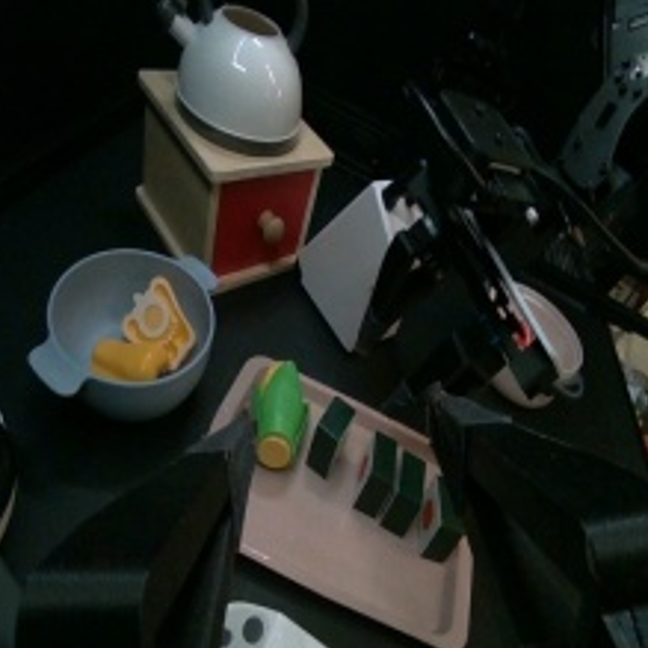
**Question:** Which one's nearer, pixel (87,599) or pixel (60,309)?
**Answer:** Pixel (87,599)

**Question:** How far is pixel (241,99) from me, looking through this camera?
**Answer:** 42.2 cm

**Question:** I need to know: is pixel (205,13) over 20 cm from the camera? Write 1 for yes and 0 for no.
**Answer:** 1

